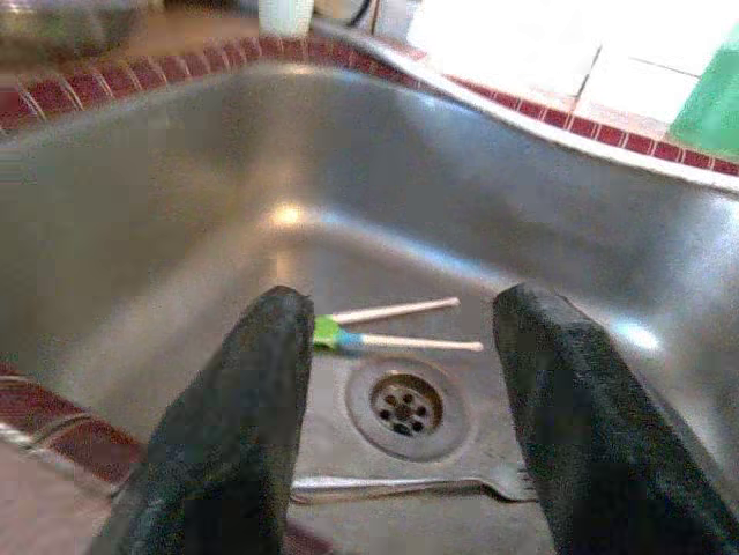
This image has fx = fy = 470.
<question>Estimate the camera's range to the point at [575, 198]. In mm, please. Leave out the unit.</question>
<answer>331</answer>
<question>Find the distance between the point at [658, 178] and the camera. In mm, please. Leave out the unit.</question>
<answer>305</answer>
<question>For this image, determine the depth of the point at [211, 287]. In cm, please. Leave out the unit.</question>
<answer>33.3</answer>
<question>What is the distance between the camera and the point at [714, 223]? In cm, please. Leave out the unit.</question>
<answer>30.3</answer>
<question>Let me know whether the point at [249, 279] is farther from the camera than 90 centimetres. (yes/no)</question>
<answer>no</answer>
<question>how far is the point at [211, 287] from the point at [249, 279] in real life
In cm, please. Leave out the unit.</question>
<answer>3.2</answer>
